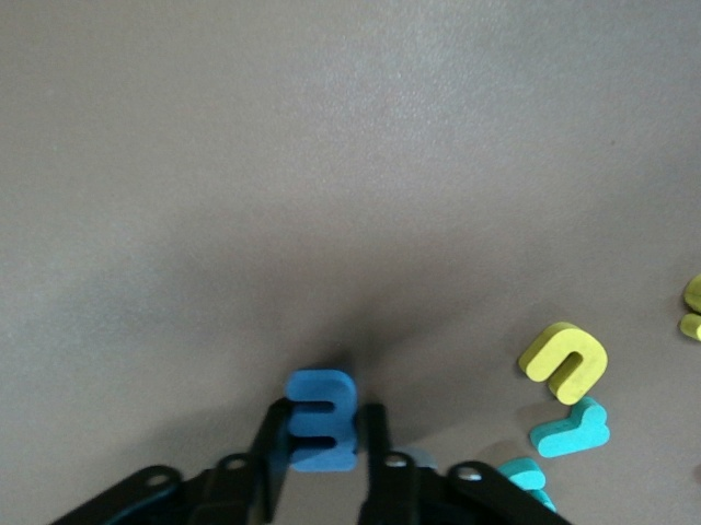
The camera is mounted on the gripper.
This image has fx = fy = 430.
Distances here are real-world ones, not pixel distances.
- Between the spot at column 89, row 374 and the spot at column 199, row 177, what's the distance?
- about 8.3 centimeters
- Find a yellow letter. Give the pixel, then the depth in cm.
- column 564, row 361, 15.1 centimeters
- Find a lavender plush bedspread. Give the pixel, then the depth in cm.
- not found
